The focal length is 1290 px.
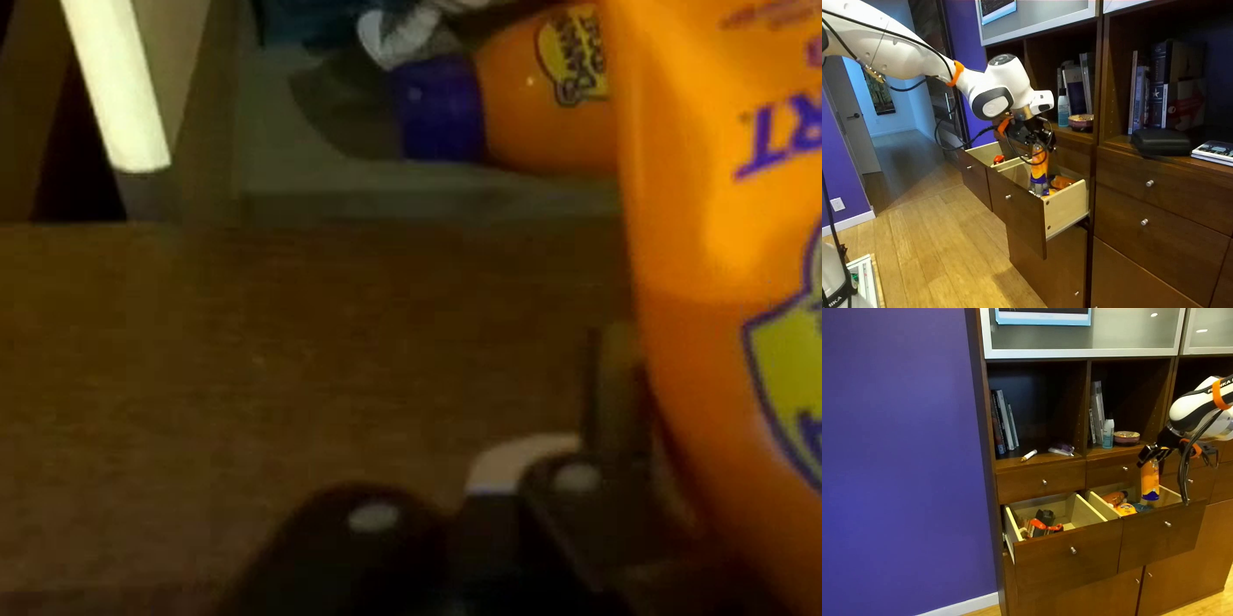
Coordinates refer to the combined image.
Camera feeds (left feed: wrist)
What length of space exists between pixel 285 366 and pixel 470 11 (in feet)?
0.62

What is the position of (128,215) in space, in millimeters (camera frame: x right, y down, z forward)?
(-62, -21, 304)

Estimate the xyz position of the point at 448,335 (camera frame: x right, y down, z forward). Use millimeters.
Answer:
(7, 5, 251)

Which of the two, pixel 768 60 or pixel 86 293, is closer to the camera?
pixel 768 60

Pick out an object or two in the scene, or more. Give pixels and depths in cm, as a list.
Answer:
- purple cap (442, 109): 38.9 cm

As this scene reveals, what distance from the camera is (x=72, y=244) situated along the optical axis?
271mm

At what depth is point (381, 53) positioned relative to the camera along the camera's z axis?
0.42m

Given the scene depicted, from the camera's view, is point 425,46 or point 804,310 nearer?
point 804,310

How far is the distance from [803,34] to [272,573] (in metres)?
0.08

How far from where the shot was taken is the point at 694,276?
0.14 meters

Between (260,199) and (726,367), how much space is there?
0.983ft

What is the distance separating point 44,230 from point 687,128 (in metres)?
0.17

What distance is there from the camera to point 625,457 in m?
0.13

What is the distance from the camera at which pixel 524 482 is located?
0.12 meters

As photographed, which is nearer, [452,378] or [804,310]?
[804,310]

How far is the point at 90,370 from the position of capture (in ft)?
0.82

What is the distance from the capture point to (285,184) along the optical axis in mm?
421

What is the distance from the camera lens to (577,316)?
0.25 metres
